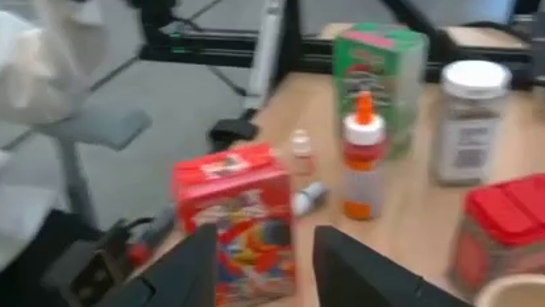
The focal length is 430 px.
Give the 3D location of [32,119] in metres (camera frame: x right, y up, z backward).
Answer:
(-0.409, 0.059, -0.691)

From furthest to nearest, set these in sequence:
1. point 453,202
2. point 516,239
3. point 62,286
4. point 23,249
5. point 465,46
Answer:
point 23,249, point 465,46, point 453,202, point 62,286, point 516,239

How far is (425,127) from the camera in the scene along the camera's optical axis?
494 millimetres

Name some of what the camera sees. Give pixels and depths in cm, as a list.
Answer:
- red packet (233, 224): 27.7 cm

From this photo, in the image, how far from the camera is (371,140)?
1.121 feet

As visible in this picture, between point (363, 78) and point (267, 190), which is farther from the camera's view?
point (363, 78)

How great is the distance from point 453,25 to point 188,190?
0.596 m

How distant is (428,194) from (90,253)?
0.988ft

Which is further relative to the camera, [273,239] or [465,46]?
[465,46]

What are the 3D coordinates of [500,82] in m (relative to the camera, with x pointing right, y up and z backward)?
(0.178, 0.056, -0.353)

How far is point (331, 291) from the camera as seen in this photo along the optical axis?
92 millimetres

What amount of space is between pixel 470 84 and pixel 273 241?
8.01 inches

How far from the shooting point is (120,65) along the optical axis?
2871 millimetres

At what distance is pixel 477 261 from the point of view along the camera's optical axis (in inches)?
11.54

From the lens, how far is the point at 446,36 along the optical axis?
1.774 feet

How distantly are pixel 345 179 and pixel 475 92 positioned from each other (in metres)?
0.123

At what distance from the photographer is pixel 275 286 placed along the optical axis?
32.0 cm

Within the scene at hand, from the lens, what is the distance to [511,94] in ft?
1.735
